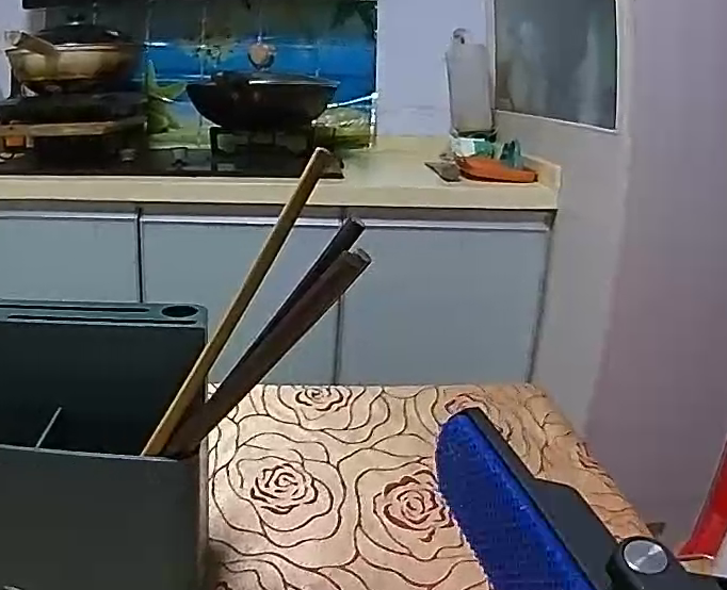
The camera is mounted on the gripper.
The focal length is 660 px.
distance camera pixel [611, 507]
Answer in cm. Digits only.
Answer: 45.1
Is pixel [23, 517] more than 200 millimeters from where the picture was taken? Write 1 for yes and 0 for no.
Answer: 1
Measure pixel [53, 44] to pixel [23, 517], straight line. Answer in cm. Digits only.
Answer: 115.1
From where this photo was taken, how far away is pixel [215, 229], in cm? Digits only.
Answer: 112.8
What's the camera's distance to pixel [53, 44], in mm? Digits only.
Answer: 1143
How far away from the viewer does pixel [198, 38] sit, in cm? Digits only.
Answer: 152.8
